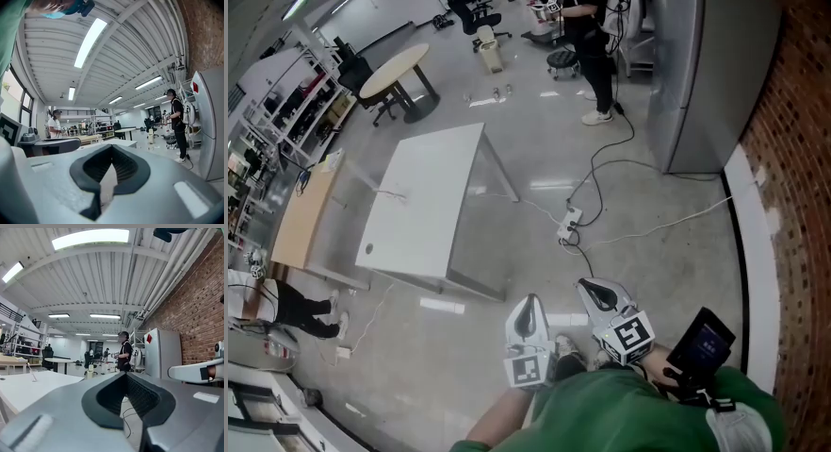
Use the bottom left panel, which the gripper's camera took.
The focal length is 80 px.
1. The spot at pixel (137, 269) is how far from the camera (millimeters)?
approx. 1246mm
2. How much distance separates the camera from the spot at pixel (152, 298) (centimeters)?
approx. 175.0cm
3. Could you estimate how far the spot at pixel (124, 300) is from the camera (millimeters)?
approx. 2312mm
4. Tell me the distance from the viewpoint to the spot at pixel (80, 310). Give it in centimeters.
approx. 324.8cm
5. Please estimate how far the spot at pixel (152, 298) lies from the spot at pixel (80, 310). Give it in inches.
approx. 116.8in
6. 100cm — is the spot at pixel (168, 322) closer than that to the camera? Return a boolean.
false
